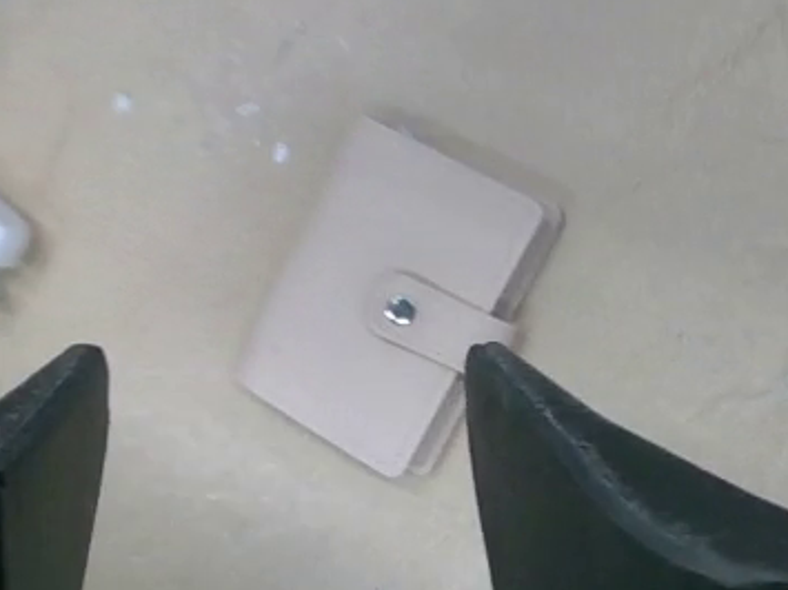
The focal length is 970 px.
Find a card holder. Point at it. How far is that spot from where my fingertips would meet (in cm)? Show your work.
Where the fingertips would meet: pixel (285, 363), depth ≈ 15.0 cm
Card holder: pixel (425, 247), depth ≈ 33.4 cm
Forward = object depth - fingertip depth = 33.4 - 15.0 = 18.4 cm
Right of the fingertips ≈ 4.6 cm
Down from the fingertips ≈ -2.1 cm
Straight-line distance = √(forward² + right² + down²) = √(18.4² + 4.6² + (-2.1)²) = 19.1 cm
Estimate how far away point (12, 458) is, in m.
0.098
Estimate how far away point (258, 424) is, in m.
0.360
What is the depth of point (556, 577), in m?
0.097
